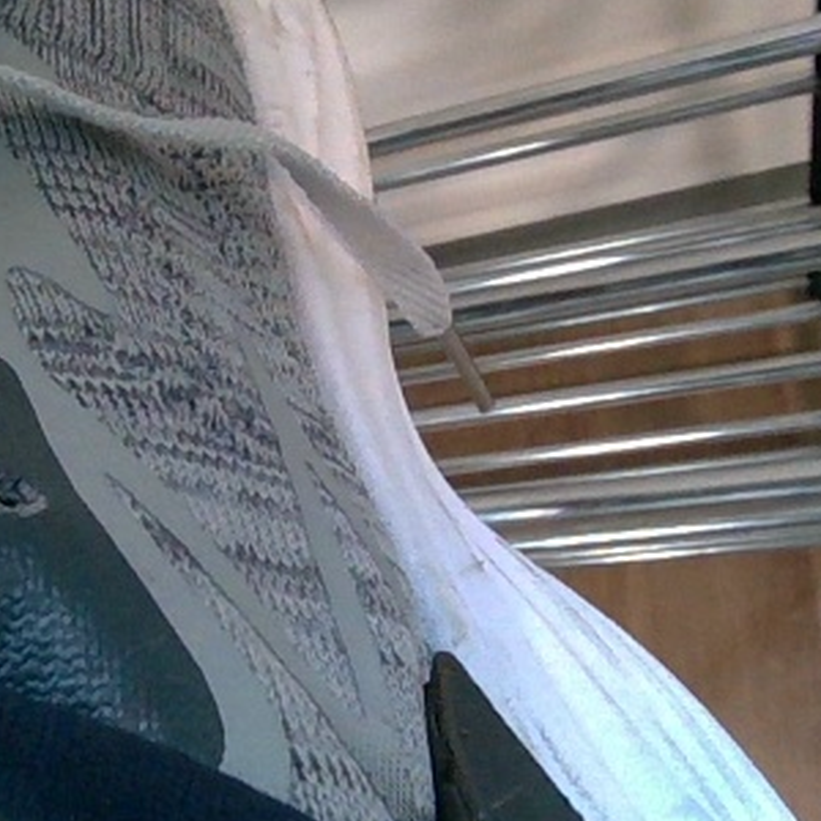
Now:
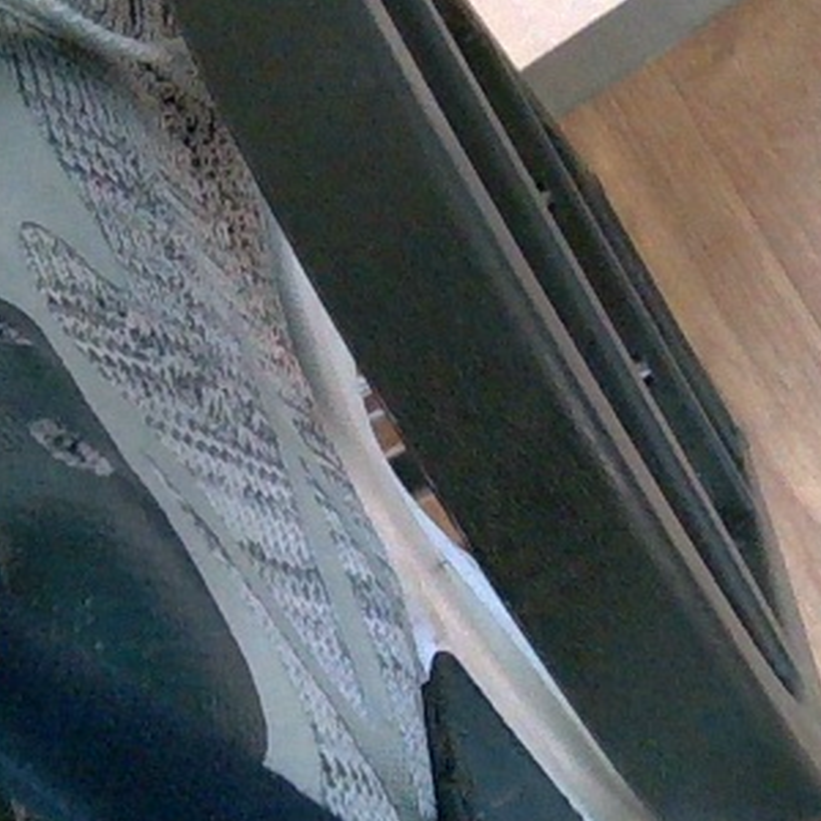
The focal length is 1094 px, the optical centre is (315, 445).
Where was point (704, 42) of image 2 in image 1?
out of view
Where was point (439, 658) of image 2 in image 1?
on the gripper
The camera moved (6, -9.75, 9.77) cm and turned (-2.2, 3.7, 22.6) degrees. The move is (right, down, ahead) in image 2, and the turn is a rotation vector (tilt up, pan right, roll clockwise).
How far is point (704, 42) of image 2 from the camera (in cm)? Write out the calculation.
In image 1: out of view, so can't triangulate
Estimated depth ≈ 62.6 cm
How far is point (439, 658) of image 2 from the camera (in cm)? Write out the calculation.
In image 1: it moves with the camera, so can't triangulate
Estimated depth ≈ 9.5 cm
